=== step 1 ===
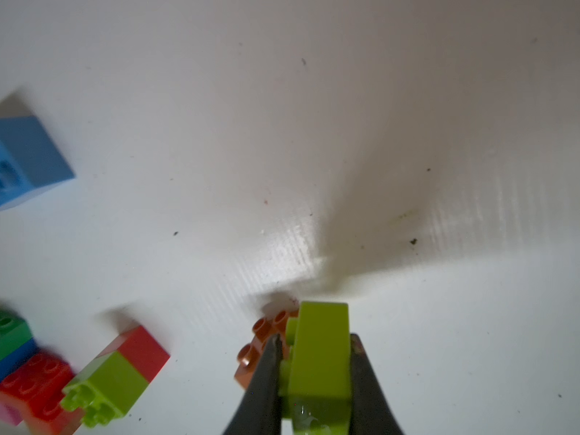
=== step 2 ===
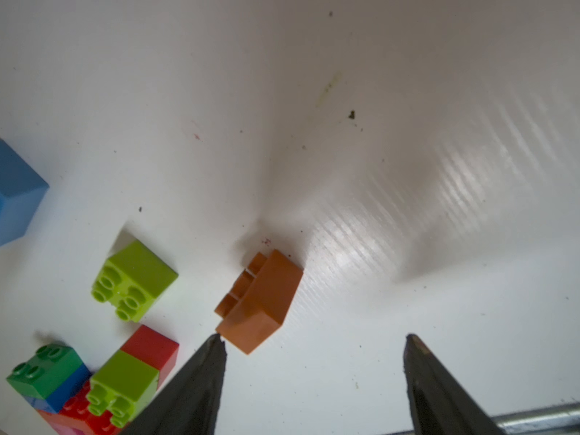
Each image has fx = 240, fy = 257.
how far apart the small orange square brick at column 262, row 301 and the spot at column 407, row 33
0.106 meters

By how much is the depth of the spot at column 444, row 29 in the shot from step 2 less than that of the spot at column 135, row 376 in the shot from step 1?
0.096 meters

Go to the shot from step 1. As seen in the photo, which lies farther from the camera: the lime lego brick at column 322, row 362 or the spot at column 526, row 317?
the spot at column 526, row 317

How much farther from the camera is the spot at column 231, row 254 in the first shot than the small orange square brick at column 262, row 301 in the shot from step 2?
0.028 meters

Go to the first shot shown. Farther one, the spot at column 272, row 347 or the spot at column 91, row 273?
the spot at column 91, row 273

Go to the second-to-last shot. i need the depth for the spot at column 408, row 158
0.092 meters

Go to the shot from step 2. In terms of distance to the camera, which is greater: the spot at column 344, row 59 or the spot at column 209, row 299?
the spot at column 209, row 299

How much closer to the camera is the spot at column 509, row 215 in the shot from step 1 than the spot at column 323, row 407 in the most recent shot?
0.080 meters

